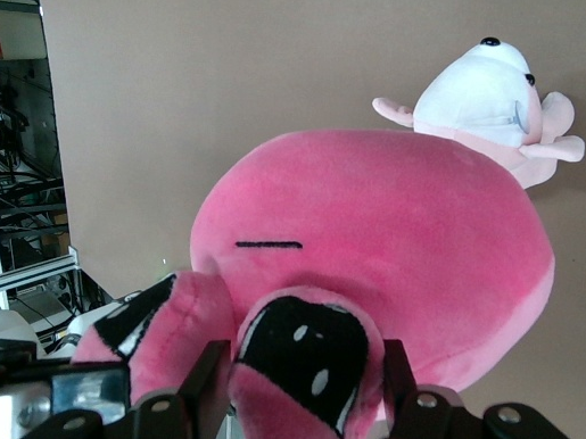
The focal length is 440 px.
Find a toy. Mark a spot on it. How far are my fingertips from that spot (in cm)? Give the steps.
Where the fingertips would meet: pixel (303, 359), depth ≈ 16.4 cm
Toy: pixel (338, 242), depth ≈ 14.8 cm
Ahead = object depth − fingertip depth = 14.8 − 16.4 = -1.6 cm
Right of the fingertips ≈ 1.3 cm
Down from the fingertips ≈ -4.5 cm
Total distance = √(ahead² + right² + down²) = √((-1.6)² + 1.3² + (-4.5)²) = 4.9 cm
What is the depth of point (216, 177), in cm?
84.1
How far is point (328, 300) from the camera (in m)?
0.136
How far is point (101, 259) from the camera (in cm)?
130.0
